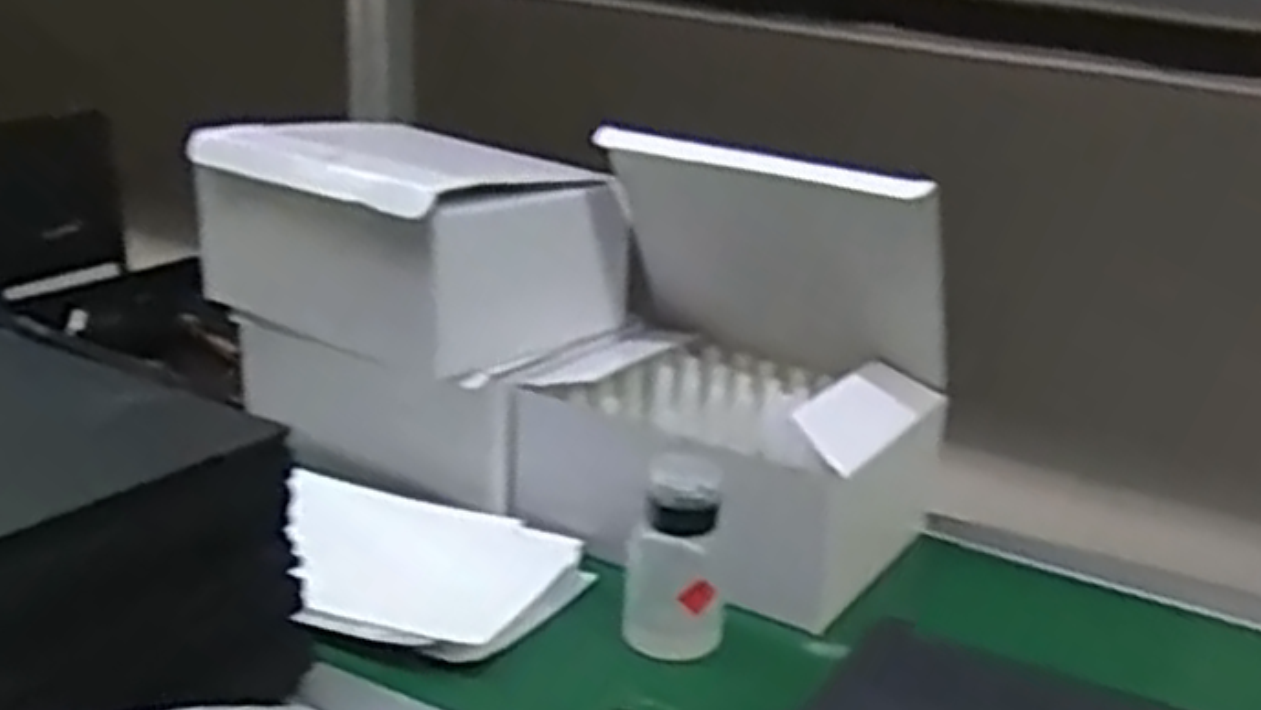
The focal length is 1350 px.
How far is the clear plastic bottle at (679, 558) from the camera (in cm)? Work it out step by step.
Edges: (681, 452), (668, 662)
True size ≈ 12.9 cm
Size in pixels = √((681 - 668)² + (662 - 452)²) = 210 px
Depth = focal length × true size / size in pixels = 1350 × 12.9 / 210 = 82.9 cm
